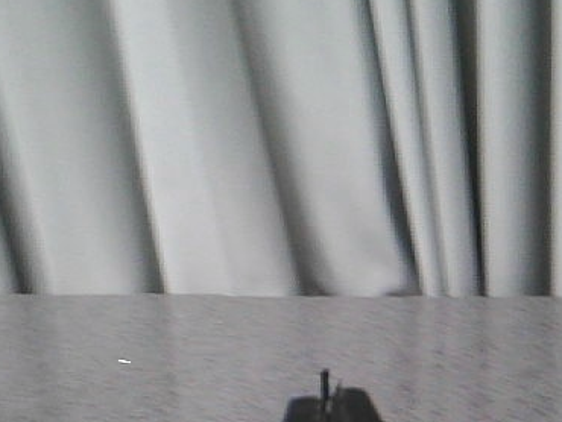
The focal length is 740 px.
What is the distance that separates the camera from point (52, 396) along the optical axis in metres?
0.526

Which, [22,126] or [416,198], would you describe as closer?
[416,198]

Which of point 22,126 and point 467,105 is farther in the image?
point 22,126

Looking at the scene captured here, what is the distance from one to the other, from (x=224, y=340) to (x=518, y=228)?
0.273 metres

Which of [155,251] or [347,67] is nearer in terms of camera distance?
[347,67]

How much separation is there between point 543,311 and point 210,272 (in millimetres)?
295

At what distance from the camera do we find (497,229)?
0.644 meters

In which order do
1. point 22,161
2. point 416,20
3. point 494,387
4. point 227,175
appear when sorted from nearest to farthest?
point 494,387 < point 416,20 < point 227,175 < point 22,161

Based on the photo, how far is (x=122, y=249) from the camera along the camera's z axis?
716 mm

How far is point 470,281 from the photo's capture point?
0.655 meters

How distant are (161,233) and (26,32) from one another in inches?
8.08

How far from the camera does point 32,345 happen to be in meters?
0.615

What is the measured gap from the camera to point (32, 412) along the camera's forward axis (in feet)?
1.661

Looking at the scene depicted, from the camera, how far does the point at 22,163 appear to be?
0.699 meters

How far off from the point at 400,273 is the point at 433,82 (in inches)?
7.06

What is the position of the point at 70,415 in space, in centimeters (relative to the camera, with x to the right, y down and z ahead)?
(-13.8, 13.5, 49.7)

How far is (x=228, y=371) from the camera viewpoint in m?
0.539

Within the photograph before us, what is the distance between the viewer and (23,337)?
63.4cm

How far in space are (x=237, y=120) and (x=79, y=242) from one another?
0.643ft

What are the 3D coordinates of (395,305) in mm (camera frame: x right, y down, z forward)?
(98, 81, 630)

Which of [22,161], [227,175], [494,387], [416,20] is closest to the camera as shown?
[494,387]

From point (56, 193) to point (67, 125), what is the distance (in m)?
0.064

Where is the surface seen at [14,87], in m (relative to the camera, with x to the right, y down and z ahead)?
(-0.230, -0.107, 0.674)
